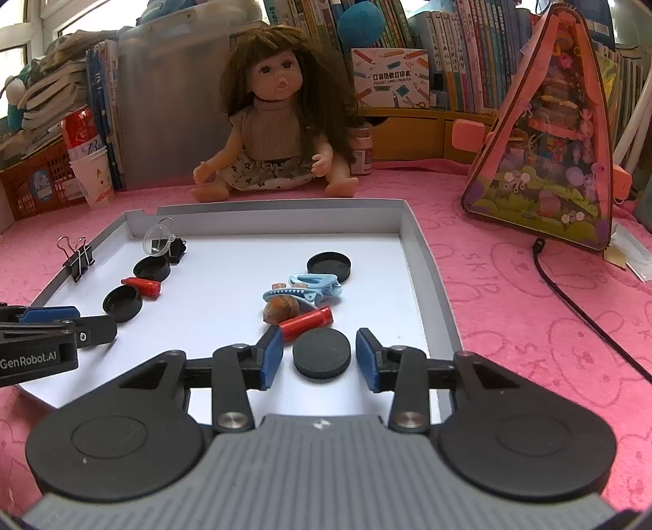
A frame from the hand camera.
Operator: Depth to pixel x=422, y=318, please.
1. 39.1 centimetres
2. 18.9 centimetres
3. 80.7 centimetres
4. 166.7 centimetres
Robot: 2
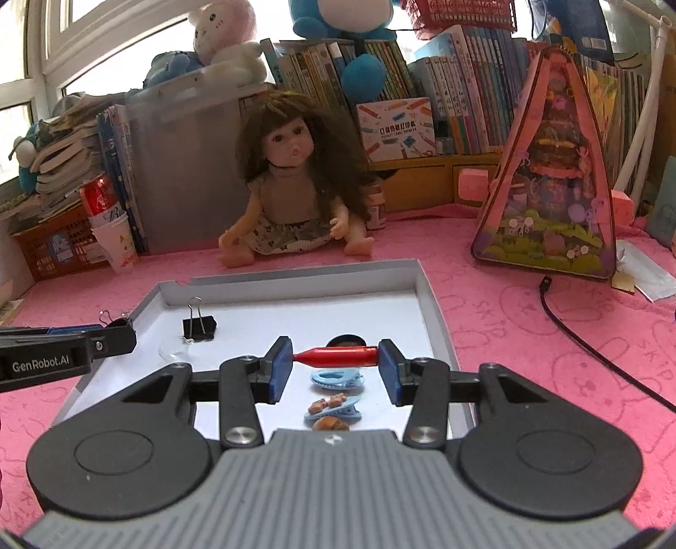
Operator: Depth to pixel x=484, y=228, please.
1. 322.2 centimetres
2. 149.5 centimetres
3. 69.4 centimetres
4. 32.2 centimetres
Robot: 4
